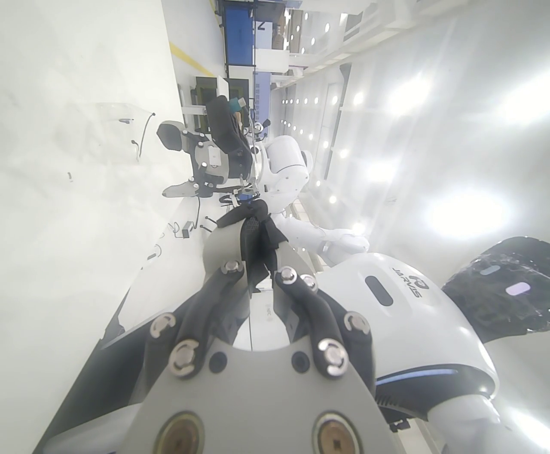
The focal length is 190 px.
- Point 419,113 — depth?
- Approx. 358.6 centimeters
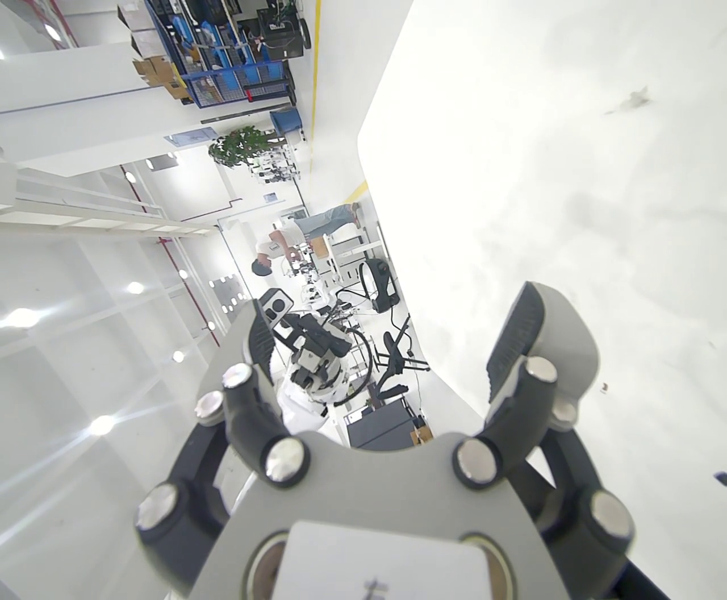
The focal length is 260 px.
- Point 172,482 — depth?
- Approx. 6.2 centimeters
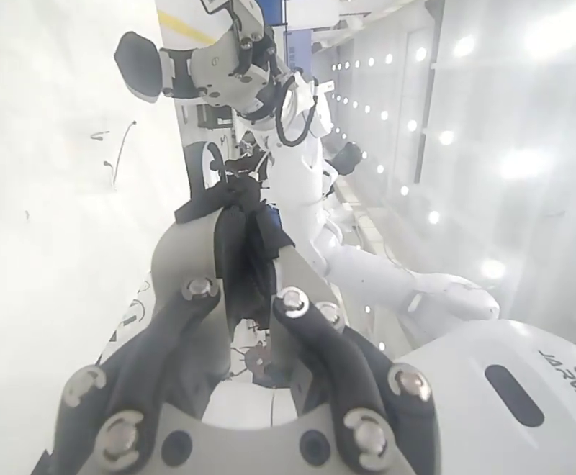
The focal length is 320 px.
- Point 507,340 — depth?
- Approx. 42.8 centimeters
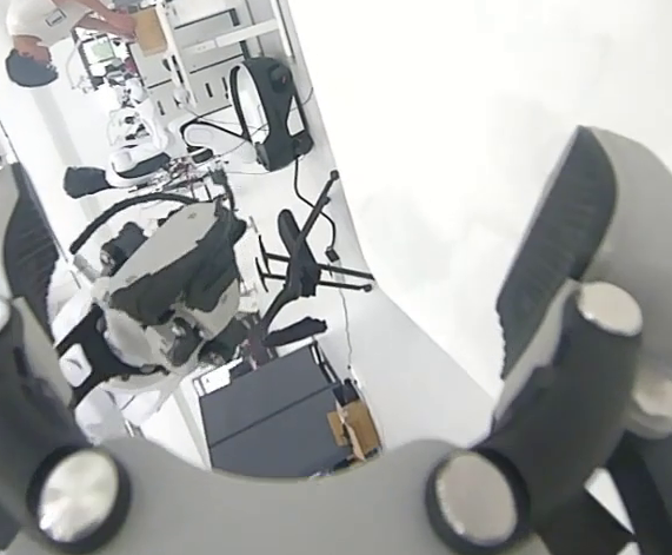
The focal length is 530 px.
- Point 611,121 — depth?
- Approx. 23.7 centimeters
